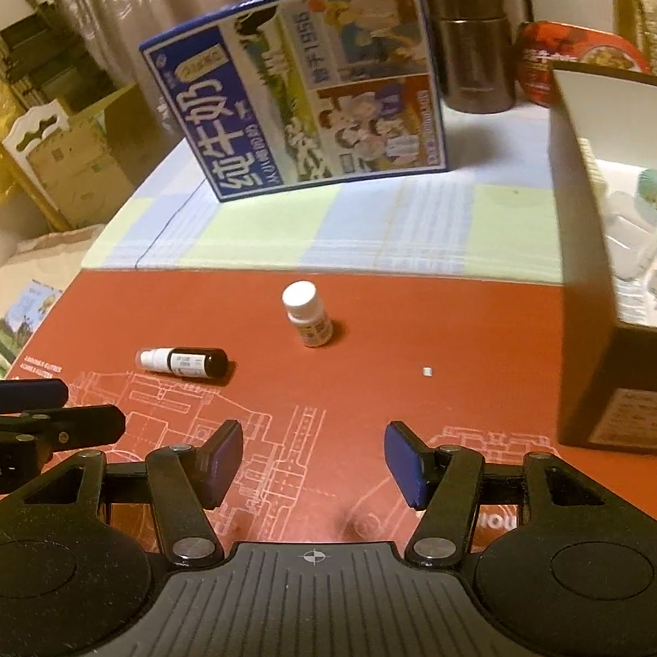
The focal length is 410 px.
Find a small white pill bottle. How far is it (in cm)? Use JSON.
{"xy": [307, 314], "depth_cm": 28.8}
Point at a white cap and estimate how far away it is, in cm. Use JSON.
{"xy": [155, 360], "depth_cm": 32.7}
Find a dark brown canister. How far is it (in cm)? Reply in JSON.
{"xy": [474, 45], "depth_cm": 39.8}
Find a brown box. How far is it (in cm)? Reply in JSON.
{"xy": [645, 391], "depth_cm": 14.2}
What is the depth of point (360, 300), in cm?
32.9
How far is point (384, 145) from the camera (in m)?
0.390
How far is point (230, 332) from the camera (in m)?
0.347
